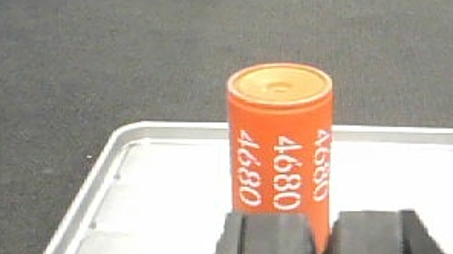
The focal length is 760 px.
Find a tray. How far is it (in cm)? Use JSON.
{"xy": [435, 204], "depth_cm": 38.1}
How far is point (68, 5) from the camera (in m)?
0.651
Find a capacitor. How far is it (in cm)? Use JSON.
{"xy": [279, 144], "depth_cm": 28.3}
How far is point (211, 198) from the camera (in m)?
0.382
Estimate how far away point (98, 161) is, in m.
0.400
